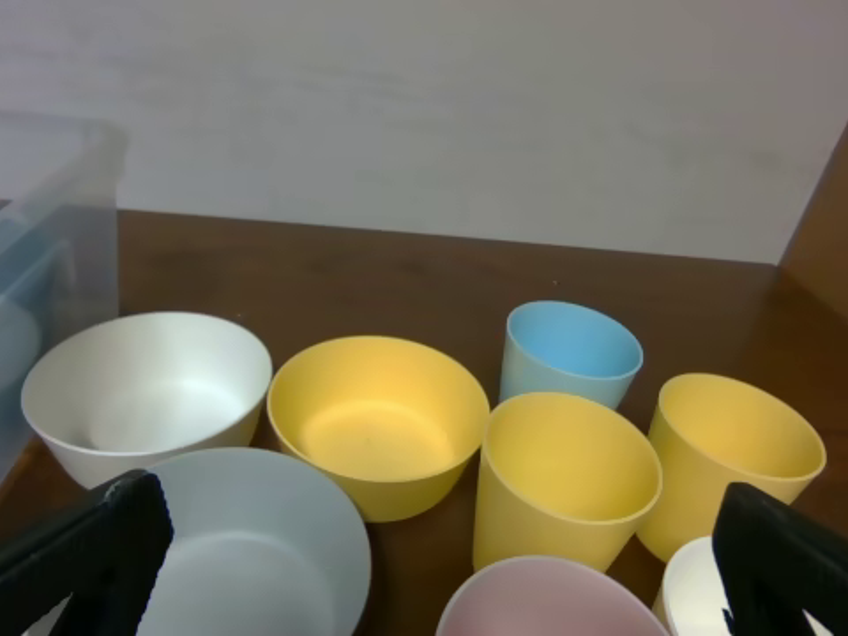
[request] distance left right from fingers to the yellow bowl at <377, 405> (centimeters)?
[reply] 3.7 cm to the left
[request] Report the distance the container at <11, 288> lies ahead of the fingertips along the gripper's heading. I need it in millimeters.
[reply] 168 mm
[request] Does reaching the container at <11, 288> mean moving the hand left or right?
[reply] Left
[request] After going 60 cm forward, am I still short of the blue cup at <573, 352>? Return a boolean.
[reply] False
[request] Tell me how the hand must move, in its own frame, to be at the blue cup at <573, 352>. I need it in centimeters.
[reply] 8.5 cm to the right; 9.6 cm down; 24.0 cm forward
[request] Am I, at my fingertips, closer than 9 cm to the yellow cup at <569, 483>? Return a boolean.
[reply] False
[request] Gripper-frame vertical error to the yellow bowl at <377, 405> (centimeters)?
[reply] 13.3 cm down
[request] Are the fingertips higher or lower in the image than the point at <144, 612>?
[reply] Higher
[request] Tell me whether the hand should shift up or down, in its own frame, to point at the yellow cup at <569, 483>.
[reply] Down
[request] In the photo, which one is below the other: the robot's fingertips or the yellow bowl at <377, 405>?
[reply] The robot's fingertips
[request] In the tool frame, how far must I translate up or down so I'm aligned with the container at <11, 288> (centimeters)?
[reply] 2.6 cm down
